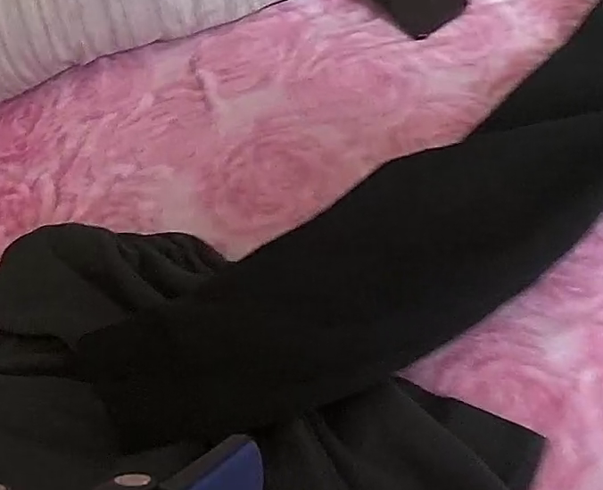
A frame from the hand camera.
* **the surface at x=540, y=22 camera depth:** 22 in
* **crumpled dark garment (x, y):** x=26, y=436
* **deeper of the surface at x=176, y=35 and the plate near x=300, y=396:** no plate in this image
